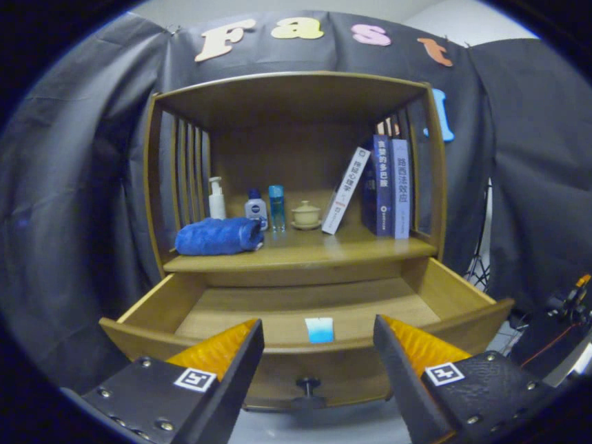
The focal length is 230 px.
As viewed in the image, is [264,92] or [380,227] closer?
[264,92]

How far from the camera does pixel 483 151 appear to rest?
74.6cm

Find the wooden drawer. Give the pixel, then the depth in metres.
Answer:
(195, 302), 0.428 metres

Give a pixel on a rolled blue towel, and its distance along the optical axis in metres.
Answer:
[218,235], 0.415 metres

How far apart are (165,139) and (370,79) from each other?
72.2 cm

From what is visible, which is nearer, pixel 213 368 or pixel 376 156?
pixel 213 368

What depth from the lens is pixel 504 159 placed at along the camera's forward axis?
2.288 feet

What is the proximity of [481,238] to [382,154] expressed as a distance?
3.117ft

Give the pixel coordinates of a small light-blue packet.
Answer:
(320, 329)

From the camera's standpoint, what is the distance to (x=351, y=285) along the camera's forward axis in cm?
49.1

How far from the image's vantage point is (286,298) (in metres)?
0.457

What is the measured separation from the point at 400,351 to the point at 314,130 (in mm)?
711

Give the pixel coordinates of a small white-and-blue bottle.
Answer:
(256, 207)

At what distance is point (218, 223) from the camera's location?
46.4 cm

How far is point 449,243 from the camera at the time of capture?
0.869m

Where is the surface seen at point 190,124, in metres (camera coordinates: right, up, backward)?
(-0.284, 0.297, -0.499)

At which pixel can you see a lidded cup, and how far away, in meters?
(306, 214), 0.606 meters

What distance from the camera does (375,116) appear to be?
21.86 inches

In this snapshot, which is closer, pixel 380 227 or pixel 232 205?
pixel 380 227

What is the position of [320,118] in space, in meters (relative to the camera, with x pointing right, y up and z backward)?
(0.066, 0.354, -0.607)

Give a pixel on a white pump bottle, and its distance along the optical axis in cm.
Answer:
(216,198), 59.0 cm

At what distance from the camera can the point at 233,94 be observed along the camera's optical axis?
1.262ft

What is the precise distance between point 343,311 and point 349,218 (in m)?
0.367
